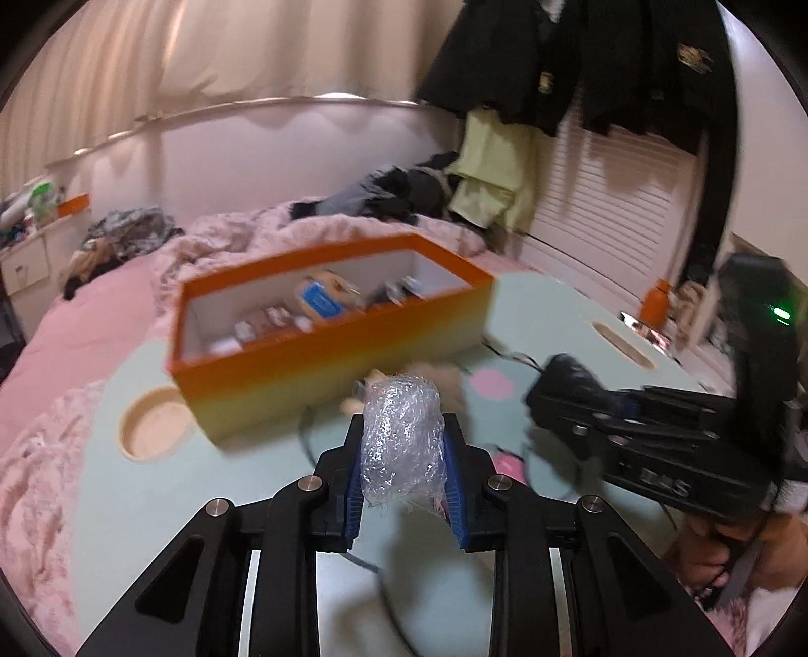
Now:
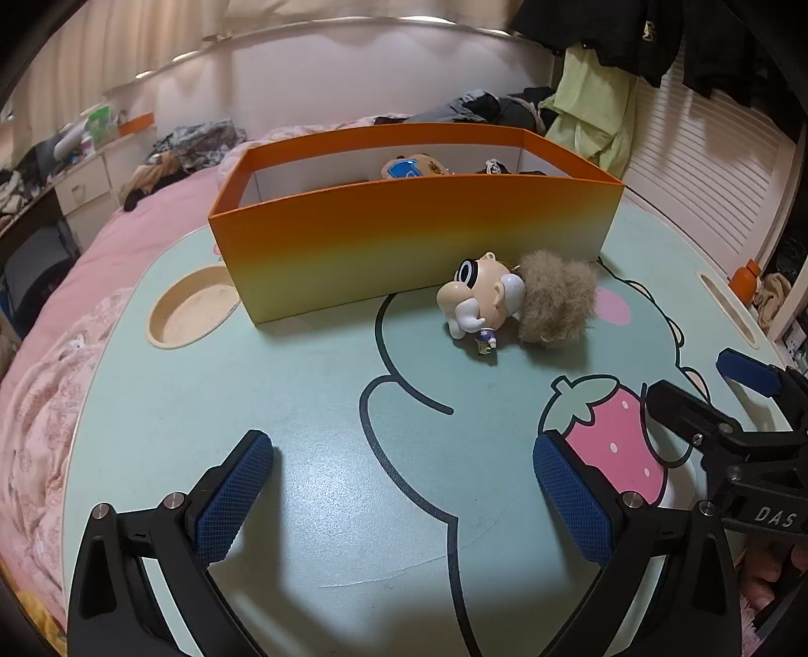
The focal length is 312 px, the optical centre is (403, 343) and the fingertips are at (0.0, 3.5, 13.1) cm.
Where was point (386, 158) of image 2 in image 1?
[299, 279]
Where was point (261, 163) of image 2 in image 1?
[197, 294]
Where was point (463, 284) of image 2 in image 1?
[358, 400]
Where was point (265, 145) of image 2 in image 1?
[199, 279]
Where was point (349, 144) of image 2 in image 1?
[268, 270]
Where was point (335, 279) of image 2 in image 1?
[265, 404]
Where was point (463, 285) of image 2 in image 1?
[358, 401]
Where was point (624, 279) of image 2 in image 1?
[509, 353]
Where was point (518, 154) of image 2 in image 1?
[411, 258]
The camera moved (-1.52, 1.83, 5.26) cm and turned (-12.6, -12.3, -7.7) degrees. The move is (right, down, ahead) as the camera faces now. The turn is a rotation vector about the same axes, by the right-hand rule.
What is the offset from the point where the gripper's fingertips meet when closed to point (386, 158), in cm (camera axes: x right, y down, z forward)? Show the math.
In image 1: (299, 279)
Lens distortion: too large to triangulate
Estimated depth ≈ 21.7 cm
Right of the camera ≈ -1.4 cm
Down from the camera ≈ -14.8 cm
From the fingertips = (right, down, depth) - fingertips = (-1.4, -14.8, 21.7) - (0.0, 3.5, 13.1) = (-1.4, -18.3, 8.6) cm
Is that point where the fingertips would close? no
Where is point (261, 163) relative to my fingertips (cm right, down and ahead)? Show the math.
In image 1: (197, 294)
Lens distortion: too large to triangulate
Estimated depth ≈ 18.9 cm
Right of the camera ≈ -10.7 cm
Down from the camera ≈ -13.6 cm
From the fingertips = (right, down, depth) - fingertips = (-10.7, -13.6, 18.9) - (0.0, 3.5, 13.1) = (-10.7, -17.1, 5.8) cm
Is that point where the fingertips would close? no
